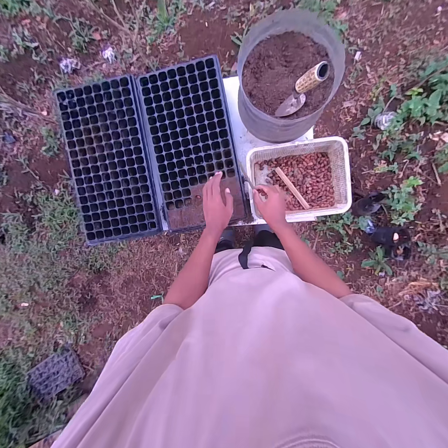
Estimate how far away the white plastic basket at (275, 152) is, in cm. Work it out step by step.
Opposite edges: (246, 174), (350, 174)
True span ≈ 32.5 cm
Apparent span = 350 - 246 = 104 px
Focal length ≈ 200 px
Distance = focal length * true span / apparent span = 200 * 32.5 / 104 = 62.5 cm
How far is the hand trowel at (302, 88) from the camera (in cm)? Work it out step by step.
Opposite edges: (326, 61), (277, 117)
True span ≈ 16.7 cm
Apparent span = sqrt((326 - 277)^2 + (117 - 61)^2) = 74 px
Distance = focal length * true span / apparent span = 200 * 16.7 / 74 = 45.1 cm
